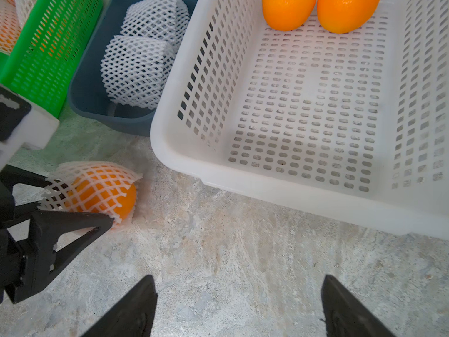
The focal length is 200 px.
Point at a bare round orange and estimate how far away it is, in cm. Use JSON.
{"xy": [288, 0], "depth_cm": 26.3}
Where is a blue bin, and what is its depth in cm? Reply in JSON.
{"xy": [90, 102], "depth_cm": 29.0}
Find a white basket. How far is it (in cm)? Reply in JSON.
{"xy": [368, 127], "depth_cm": 24.3}
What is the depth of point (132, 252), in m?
0.262
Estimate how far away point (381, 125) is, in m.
0.241
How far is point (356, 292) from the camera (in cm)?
20.5
